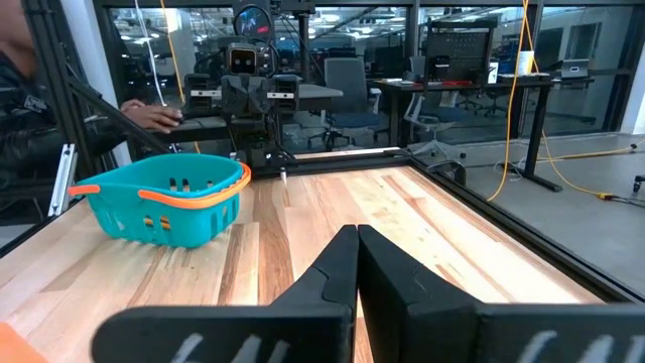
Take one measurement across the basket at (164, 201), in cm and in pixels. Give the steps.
Real span ≈ 21.0 cm
Edge pixels: (89, 201), (238, 201)
Apparent span = 238 - 89 = 149 px
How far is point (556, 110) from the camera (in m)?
4.25
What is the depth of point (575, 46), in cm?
390.5
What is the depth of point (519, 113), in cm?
385.8
